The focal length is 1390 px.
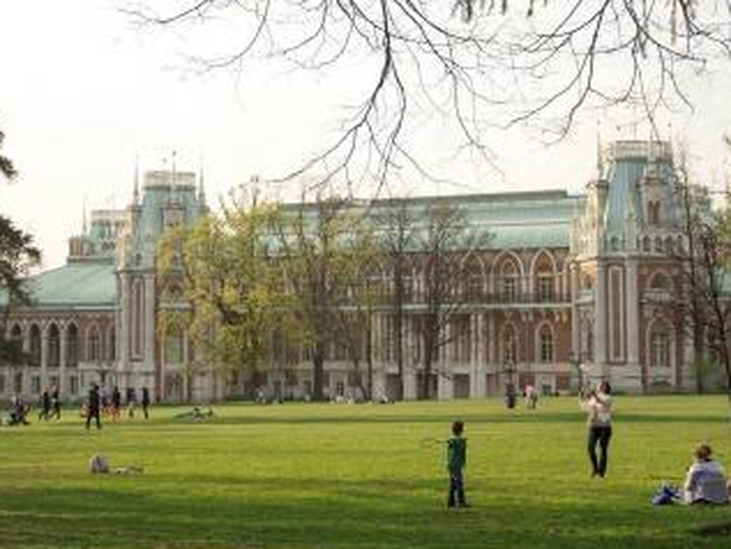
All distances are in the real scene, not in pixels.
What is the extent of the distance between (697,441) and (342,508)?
14702 millimetres

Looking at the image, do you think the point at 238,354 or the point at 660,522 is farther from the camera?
the point at 238,354

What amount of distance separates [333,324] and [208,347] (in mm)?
6835

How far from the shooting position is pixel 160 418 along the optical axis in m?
54.9

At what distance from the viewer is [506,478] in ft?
73.3

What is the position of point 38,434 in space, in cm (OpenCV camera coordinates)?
(-988, 483, 4189)

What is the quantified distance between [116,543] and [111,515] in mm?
2798

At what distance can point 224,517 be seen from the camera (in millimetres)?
17361

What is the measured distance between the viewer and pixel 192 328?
74523 millimetres

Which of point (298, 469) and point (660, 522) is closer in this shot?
point (660, 522)

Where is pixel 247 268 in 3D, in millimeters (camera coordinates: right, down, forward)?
(-6097, -302, 71849)

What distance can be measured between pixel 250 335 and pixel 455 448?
54186 millimetres

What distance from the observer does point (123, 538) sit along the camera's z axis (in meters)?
15.6

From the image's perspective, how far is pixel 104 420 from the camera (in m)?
54.2

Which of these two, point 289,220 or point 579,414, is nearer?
point 579,414

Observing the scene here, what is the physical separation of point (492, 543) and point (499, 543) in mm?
72

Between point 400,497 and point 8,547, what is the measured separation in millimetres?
6356

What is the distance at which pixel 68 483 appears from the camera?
75.7 ft

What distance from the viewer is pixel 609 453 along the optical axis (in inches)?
1070

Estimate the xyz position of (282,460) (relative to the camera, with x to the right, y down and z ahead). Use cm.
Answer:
(-163, 363, 2735)

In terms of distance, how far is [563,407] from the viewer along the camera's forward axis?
59.0 meters

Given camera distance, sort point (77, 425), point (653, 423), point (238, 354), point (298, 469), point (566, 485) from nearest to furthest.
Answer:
point (566, 485)
point (298, 469)
point (653, 423)
point (77, 425)
point (238, 354)

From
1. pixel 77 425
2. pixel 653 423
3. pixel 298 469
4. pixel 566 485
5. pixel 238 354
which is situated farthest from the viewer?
pixel 238 354
